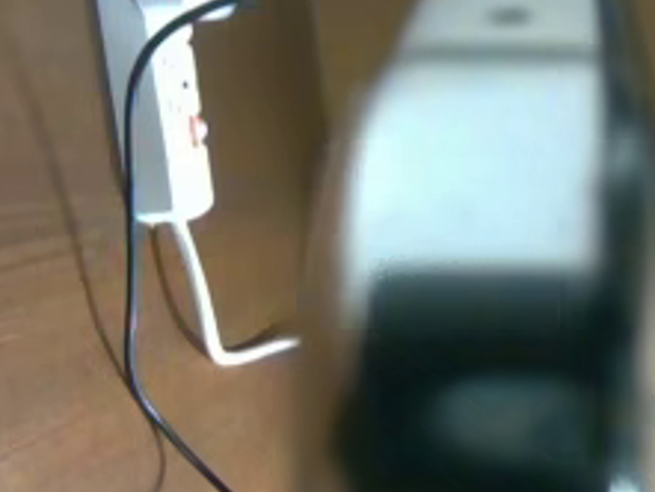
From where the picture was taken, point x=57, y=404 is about 0.452 m away.
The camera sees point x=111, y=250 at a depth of 0.513 m.
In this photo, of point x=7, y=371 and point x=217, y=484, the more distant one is point x=217, y=484.
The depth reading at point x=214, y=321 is 0.613 m.
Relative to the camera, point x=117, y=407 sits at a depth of 0.498 m.
